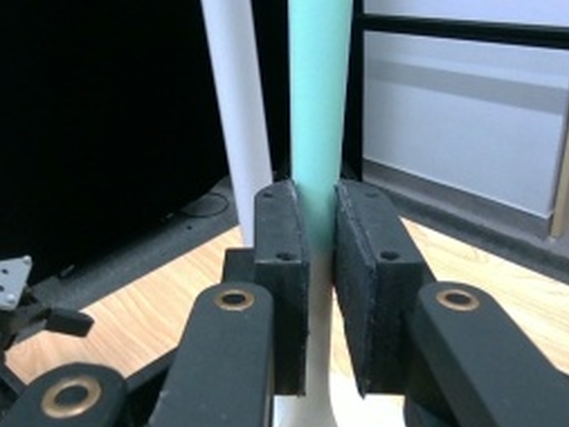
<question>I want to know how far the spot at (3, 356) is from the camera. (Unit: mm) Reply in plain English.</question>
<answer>The estimated depth of the spot at (3, 356) from the camera is 389 millimetres.</answer>
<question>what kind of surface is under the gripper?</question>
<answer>a light wood surface</answer>
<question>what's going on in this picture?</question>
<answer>a black robot gripper is closed around an upright teal and white object, with a white pole behind it and a light wood surface below.</answer>
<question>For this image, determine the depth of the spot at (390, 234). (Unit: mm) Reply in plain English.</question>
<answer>From the lens, the spot at (390, 234) is about 85 millimetres away.</answer>
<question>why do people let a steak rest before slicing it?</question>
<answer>resting helps the meat hold onto its juices when you cut it.</answer>
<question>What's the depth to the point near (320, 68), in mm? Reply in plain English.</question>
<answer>Along the camera's viewing axis, the point near (320, 68) is 87 millimetres out.</answer>
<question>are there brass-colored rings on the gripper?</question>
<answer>yes, there are brass-colored rings around holes in its black parts.</answer>
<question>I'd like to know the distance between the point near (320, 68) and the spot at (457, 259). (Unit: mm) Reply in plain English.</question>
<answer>The distance of the point near (320, 68) from the spot at (457, 259) is about 538 millimetres.</answer>
